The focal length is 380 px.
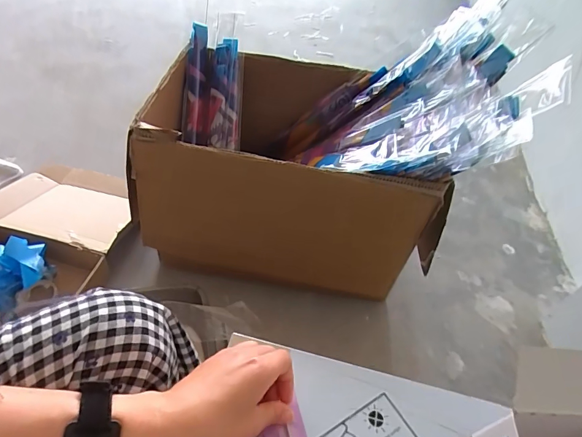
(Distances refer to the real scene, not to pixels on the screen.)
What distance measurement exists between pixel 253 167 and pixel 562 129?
1.189m

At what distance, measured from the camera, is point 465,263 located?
1129 mm

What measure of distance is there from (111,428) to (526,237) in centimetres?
133.5

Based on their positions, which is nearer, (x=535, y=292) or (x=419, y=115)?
(x=419, y=115)

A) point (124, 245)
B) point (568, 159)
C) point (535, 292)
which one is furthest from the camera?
point (568, 159)

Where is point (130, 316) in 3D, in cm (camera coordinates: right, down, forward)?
(-14.2, 8.7, 33.3)

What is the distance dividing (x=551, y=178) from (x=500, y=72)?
2.738 ft

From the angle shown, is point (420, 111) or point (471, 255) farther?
point (471, 255)

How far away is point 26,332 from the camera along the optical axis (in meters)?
0.299

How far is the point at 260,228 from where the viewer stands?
823mm

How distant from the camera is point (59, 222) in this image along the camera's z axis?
42.46 inches

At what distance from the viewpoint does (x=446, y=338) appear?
0.994 metres

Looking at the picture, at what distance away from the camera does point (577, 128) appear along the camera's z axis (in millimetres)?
1336

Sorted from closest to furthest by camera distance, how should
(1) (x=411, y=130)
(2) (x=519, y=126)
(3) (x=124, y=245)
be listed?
1. (2) (x=519, y=126)
2. (1) (x=411, y=130)
3. (3) (x=124, y=245)

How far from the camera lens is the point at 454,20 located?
34.25 inches

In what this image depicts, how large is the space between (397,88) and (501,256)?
0.638 meters

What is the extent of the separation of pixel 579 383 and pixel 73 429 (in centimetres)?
35.7

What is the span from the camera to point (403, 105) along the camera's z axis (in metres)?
0.808

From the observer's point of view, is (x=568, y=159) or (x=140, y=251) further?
(x=568, y=159)

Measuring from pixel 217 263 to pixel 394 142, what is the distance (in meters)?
0.471

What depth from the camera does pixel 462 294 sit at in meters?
1.054

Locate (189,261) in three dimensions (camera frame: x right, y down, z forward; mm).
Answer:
(-249, 103, 921)

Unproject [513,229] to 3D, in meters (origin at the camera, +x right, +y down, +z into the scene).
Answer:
(0.721, 0.037, 1.303)
